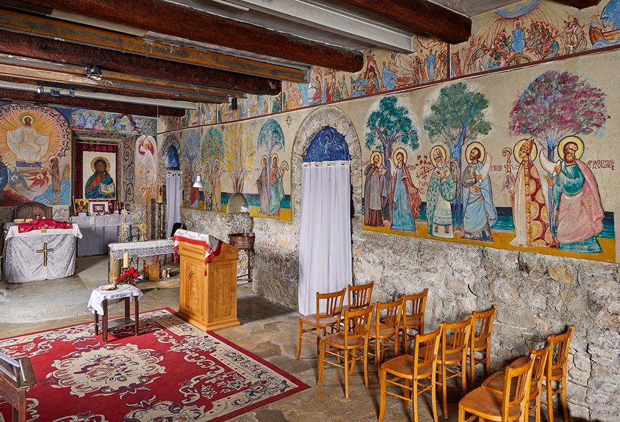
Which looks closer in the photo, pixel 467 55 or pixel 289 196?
pixel 467 55

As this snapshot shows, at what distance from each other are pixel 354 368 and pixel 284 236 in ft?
10.4

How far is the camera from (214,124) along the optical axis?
973 centimetres

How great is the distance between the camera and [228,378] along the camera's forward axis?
15.8 ft

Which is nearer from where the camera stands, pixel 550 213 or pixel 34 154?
pixel 550 213

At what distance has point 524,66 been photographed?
439 cm

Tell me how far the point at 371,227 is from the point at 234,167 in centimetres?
403

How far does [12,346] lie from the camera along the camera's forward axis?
568 cm

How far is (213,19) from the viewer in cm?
481

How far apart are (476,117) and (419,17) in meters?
1.24

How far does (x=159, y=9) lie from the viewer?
443cm

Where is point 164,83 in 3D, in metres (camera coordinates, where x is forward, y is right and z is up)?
(7.57, -2.53, 2.21)

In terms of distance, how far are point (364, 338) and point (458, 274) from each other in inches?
52.0

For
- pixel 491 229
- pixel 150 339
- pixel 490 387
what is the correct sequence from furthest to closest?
pixel 150 339 > pixel 491 229 > pixel 490 387

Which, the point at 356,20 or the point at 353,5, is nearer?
the point at 353,5

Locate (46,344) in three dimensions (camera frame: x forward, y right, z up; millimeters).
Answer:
(5801, -3500, -1768)

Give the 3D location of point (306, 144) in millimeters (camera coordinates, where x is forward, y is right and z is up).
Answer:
(7211, -55, 1106)

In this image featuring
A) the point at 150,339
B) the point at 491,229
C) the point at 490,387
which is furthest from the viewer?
the point at 150,339

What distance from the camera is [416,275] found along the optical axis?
5.47 m

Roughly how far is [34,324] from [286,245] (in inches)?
161

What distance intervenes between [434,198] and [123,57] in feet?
15.7

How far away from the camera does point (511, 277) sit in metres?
4.52

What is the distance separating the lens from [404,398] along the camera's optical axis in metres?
3.88
